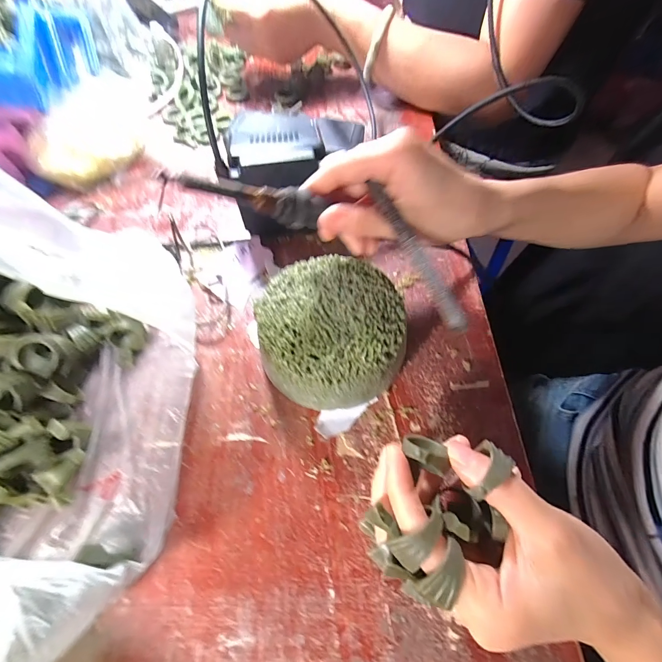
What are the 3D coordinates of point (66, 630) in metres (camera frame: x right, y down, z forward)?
(-0.111, 0.126, 0.138)

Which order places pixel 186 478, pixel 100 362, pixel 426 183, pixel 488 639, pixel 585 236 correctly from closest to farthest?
pixel 488 639 < pixel 426 183 < pixel 186 478 < pixel 100 362 < pixel 585 236

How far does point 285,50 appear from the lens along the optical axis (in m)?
0.38

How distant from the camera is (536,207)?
8.92 inches

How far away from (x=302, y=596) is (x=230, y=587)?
4.1 cm

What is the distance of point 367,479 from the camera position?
0.21 metres

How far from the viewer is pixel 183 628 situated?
0.591 feet

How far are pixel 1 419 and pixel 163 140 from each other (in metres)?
0.34

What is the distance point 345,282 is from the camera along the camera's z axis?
9.16 inches

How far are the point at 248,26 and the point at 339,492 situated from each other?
0.46 metres

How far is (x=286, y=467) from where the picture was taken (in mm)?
218

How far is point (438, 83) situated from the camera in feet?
1.23

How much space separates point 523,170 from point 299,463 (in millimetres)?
610

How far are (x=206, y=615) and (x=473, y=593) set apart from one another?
0.471 feet

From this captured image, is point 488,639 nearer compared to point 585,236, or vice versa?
point 488,639

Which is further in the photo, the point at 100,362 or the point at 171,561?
the point at 100,362

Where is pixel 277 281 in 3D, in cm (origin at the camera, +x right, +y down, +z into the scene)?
(-3.8, -3.5, 23.7)

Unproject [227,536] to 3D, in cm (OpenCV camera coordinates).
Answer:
(-6.3, 12.5, 20.0)

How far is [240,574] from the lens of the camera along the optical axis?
0.625ft

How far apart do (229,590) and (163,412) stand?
120mm

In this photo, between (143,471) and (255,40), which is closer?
(143,471)

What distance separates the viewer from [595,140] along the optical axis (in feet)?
5.25

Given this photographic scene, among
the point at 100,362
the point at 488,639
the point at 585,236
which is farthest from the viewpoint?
the point at 585,236
